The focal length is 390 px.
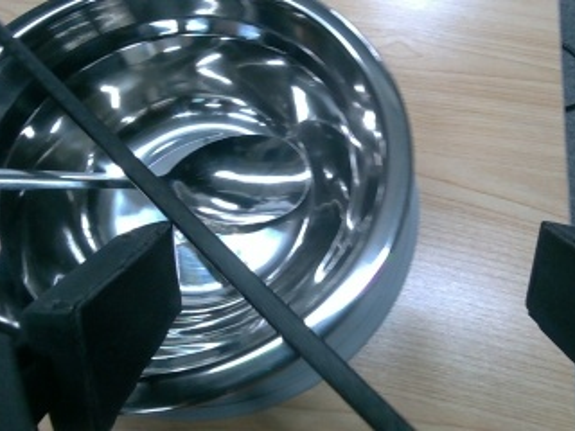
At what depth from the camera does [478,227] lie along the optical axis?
0.488 ft

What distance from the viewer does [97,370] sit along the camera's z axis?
6.3 cm

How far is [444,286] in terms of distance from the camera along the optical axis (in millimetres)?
141

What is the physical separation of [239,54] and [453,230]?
10.6 centimetres

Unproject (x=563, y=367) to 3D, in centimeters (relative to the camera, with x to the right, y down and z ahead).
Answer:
(9.6, 5.3, 12.8)

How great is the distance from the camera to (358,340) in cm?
13.4

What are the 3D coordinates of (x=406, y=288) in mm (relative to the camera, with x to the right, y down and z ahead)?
(44, 27, 142)

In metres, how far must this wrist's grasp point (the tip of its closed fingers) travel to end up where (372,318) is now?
0.041

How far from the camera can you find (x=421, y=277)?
0.143m

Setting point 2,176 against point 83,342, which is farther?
point 2,176

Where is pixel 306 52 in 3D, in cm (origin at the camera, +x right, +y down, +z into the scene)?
(0.7, -5.6, 13.5)

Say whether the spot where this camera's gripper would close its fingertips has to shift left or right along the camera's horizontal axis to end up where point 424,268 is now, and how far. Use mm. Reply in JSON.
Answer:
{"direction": "right", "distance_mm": 34}

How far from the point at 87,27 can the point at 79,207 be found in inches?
2.40

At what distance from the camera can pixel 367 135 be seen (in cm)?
11.8

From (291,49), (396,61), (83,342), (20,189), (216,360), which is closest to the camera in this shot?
(83,342)

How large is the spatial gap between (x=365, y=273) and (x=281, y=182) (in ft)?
0.194

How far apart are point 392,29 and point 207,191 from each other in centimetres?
12.5

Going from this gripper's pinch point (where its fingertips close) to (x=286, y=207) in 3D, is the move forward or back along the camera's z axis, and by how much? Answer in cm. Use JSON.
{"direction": "forward", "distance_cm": 3.1}

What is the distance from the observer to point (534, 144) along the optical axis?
0.529ft

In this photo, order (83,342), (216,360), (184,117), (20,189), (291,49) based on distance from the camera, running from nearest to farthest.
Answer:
(83,342) → (216,360) → (20,189) → (291,49) → (184,117)

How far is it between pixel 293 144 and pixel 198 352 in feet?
0.289

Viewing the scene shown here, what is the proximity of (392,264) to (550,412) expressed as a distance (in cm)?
7.1

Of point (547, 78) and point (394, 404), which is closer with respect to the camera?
point (394, 404)

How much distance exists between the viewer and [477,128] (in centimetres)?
16.6

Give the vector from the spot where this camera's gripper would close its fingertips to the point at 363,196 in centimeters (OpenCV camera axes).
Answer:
(0.5, -1.2, 0.2)

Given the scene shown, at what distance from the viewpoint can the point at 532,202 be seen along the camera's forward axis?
0.152 meters

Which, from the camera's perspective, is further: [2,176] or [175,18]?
[175,18]
